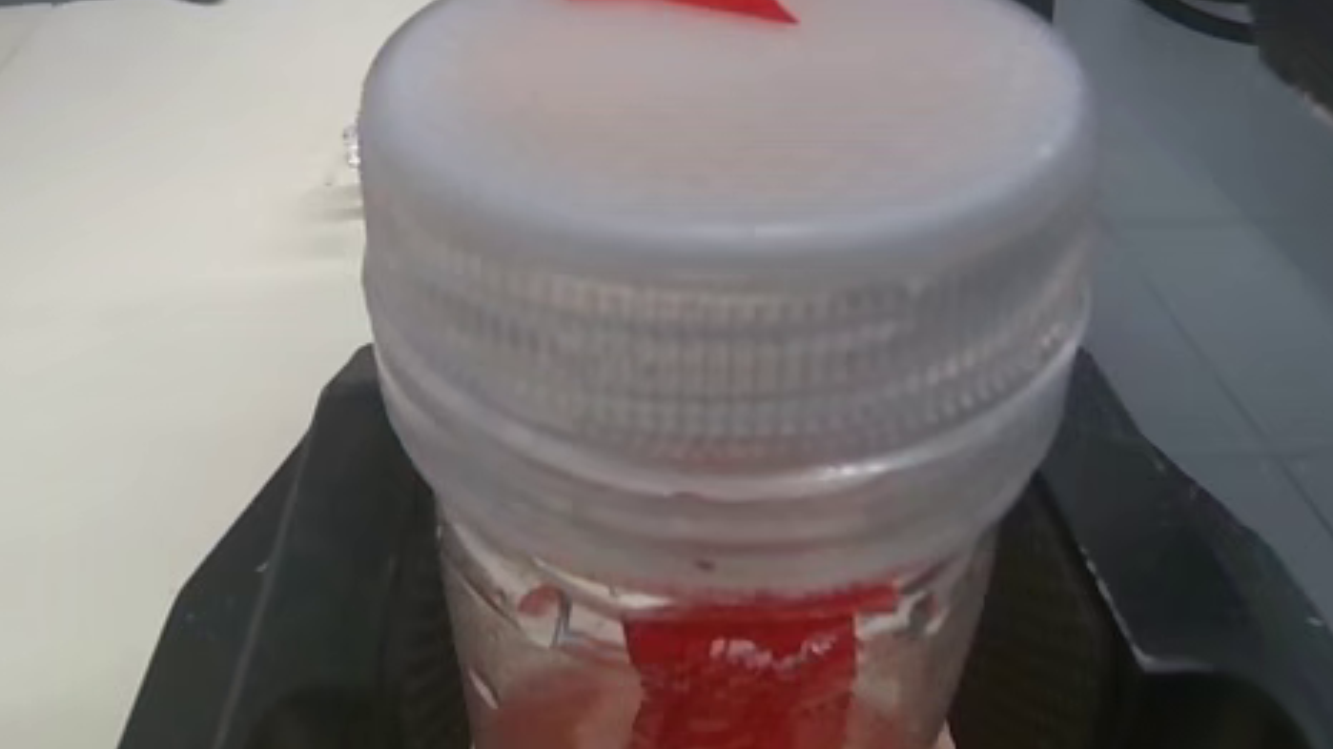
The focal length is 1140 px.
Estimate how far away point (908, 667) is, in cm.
6.0
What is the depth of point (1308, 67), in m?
0.08
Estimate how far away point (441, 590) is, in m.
0.06
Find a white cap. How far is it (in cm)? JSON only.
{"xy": [836, 378], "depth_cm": 5.2}
